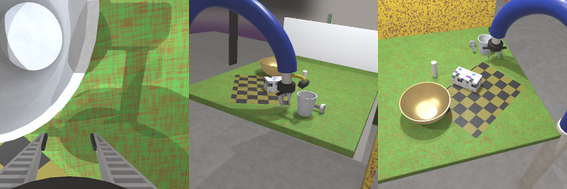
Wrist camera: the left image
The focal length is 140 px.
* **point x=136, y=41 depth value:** 0.13 m.
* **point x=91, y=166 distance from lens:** 0.16 m.
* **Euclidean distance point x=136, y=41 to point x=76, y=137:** 0.10 m.
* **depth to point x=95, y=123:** 0.14 m.
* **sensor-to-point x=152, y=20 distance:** 0.12 m.
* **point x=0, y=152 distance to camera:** 0.14 m.
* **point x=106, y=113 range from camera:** 0.14 m.
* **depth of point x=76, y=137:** 0.14 m.
